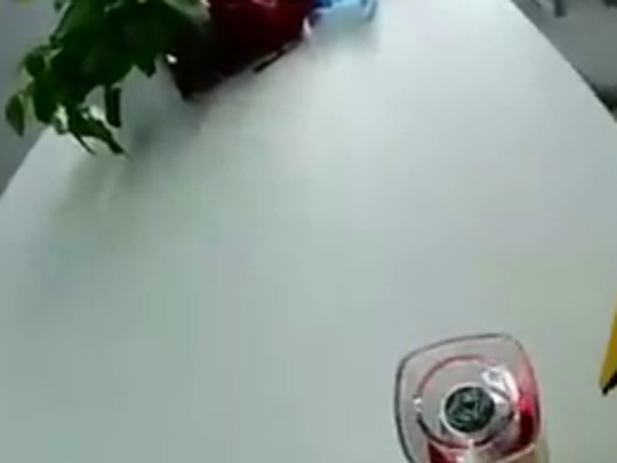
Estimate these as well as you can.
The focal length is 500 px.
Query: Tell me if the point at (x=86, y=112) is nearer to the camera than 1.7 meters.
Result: Yes
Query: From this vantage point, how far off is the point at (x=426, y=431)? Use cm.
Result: Around 12.0 centimeters.
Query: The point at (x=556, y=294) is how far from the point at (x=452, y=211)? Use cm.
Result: They're about 12.3 centimeters apart.
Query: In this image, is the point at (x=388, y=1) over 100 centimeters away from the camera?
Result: No
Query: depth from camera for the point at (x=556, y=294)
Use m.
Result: It's about 0.310 meters away.
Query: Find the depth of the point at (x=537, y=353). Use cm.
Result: Looks like 28.6 centimeters.
